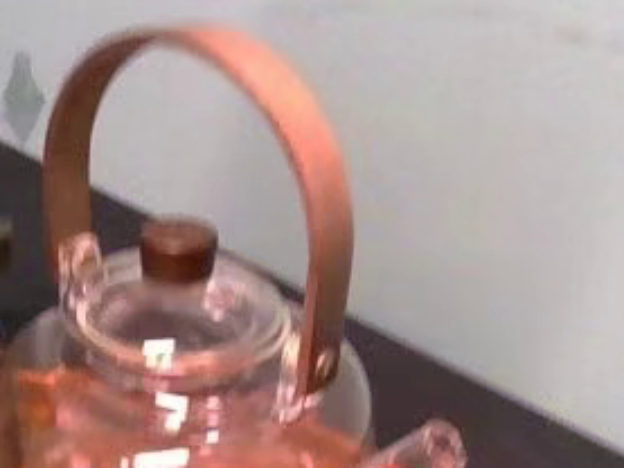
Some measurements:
What depth would a depth sensor at the camera report for pixel (257, 453)?
[A] 45.5 in
[B] 10.9 in
[C] 22.2 in
[D] 5.3 in
Answer:
[B]
Tell me the distance from the camera to pixel (280, 284).
[A] 47.6 in
[B] 5.2 in
[C] 22.8 in
[D] 10.9 in
Answer:
[C]
Please determine whether pixel (3, 307) is closer to the camera than pixel (21, 12).
[A] No
[B] Yes
Answer:
[B]
Compute the depth of pixel (438, 34) in camera coordinates.
[A] 3.8 in
[B] 6.5 in
[C] 18.5 in
[D] 10.9 in
Answer:
[C]
